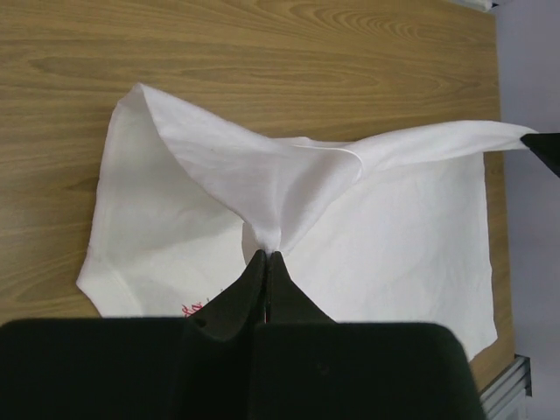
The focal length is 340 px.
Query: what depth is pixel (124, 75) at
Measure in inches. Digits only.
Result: 11.2
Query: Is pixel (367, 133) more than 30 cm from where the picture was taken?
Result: yes
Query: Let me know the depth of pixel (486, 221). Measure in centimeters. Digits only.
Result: 64.5
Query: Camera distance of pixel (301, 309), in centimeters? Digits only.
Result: 8.3
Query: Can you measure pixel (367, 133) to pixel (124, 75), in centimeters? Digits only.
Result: 29.7
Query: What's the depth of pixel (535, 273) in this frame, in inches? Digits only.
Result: 27.2
